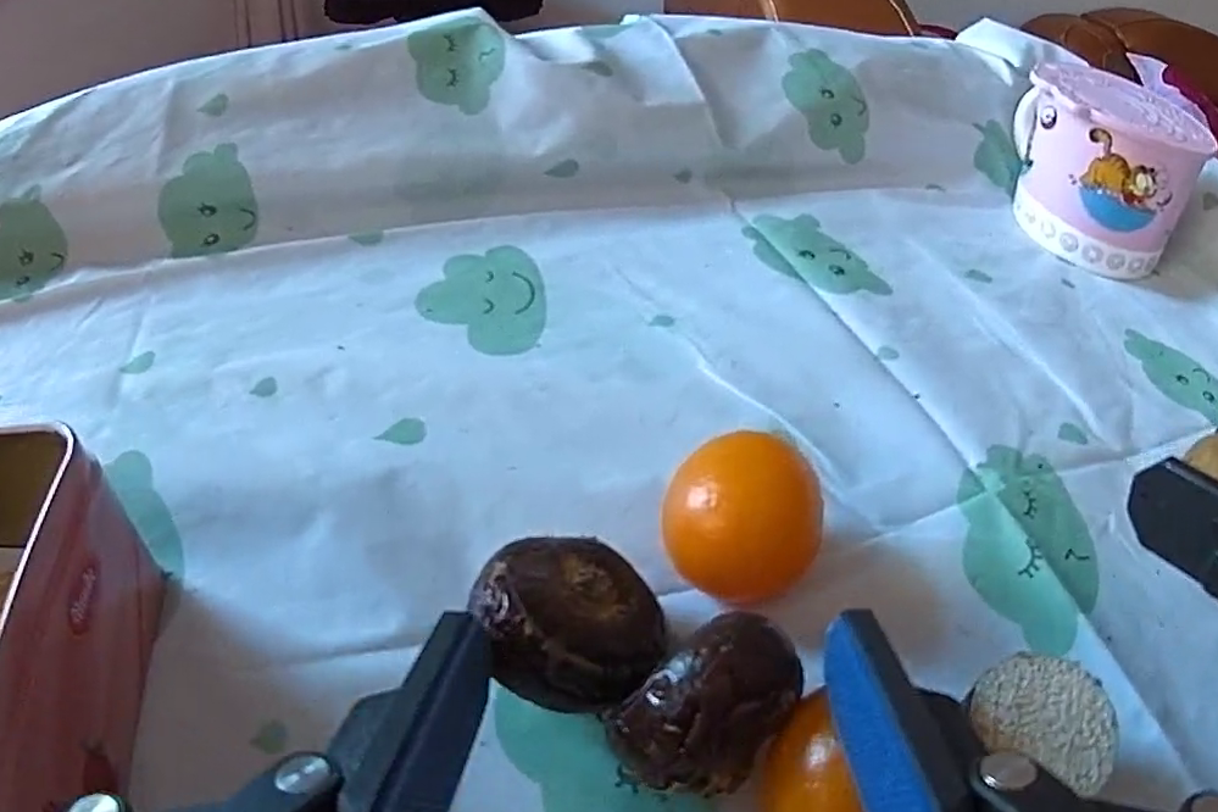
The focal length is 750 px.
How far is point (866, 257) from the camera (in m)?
0.29
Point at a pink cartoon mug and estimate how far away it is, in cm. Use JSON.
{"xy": [1114, 157], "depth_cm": 27.4}
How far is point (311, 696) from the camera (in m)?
0.14
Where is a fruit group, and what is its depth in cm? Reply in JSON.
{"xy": [741, 505], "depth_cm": 15.3}
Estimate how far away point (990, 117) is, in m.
0.37
